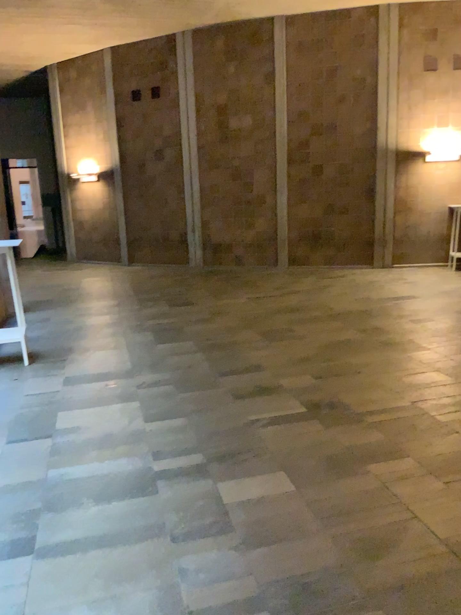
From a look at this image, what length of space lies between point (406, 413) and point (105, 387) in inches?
91.2

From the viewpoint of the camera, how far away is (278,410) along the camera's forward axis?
11.9 feet

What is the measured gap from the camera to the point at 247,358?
4715 millimetres

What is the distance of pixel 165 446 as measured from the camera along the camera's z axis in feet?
10.4

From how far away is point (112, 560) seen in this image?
7.22ft

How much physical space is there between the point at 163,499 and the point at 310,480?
781mm

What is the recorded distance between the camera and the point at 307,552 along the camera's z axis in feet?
7.21

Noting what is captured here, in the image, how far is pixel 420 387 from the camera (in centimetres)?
391

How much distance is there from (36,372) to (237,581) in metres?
3.09

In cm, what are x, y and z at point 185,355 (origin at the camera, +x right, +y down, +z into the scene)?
(-42, 52, 482)

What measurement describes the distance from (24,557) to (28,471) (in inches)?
30.3

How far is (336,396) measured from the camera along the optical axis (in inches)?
150

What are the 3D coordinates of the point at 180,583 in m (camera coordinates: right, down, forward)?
(-0.20, 1.14, 2.05)

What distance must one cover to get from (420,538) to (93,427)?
2.15 meters

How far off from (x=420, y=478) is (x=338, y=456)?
46 centimetres

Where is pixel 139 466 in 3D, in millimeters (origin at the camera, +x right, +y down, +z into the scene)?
(-522, 955, 2951)

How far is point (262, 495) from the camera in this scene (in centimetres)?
262

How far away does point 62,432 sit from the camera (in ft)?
11.2
